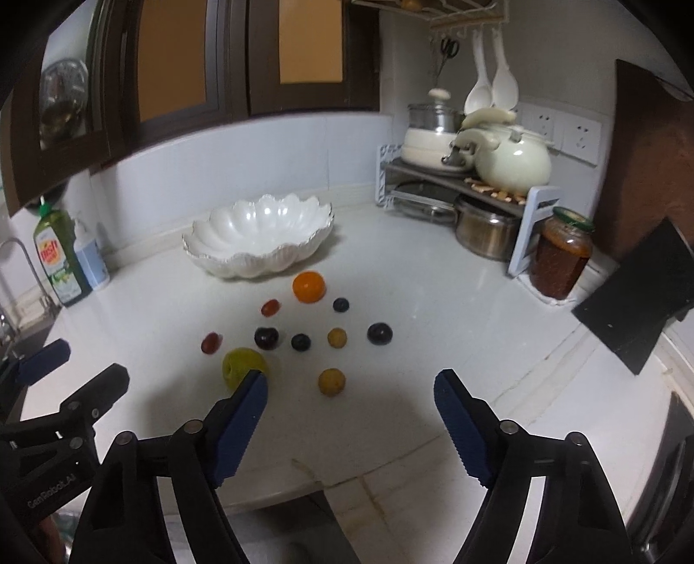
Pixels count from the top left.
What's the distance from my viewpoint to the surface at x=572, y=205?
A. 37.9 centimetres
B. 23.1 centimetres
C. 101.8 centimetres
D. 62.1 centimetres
A

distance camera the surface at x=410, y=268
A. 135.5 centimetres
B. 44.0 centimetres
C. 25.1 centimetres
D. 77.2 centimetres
B

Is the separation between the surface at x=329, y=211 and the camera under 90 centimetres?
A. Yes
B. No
A

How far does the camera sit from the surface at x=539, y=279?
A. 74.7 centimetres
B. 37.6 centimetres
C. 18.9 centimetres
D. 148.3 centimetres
B

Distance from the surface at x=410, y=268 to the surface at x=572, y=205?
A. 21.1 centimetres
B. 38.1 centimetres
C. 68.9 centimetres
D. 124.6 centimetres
B

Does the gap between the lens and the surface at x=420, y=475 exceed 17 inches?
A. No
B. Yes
A

